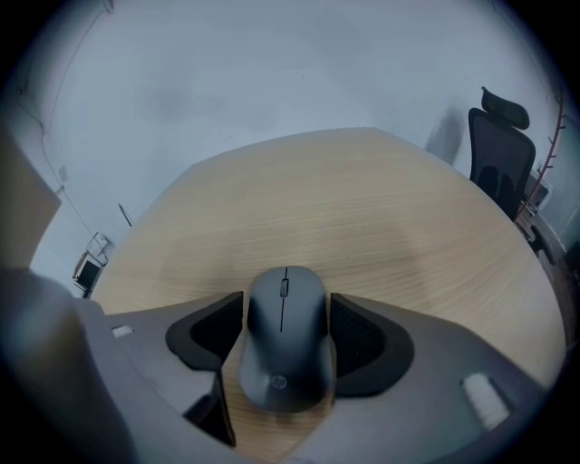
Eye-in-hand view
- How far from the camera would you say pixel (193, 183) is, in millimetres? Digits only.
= 379
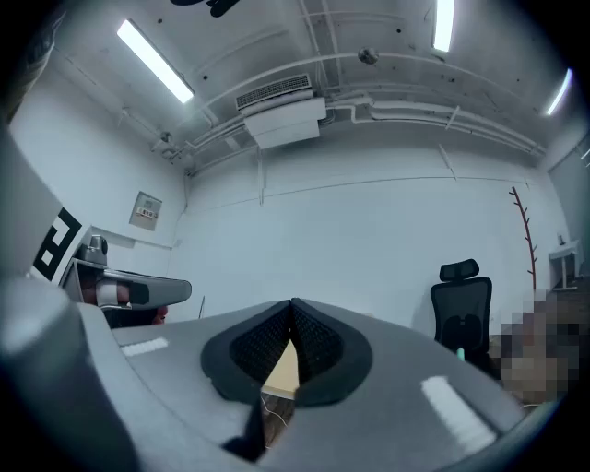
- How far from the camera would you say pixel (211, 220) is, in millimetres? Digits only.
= 1863
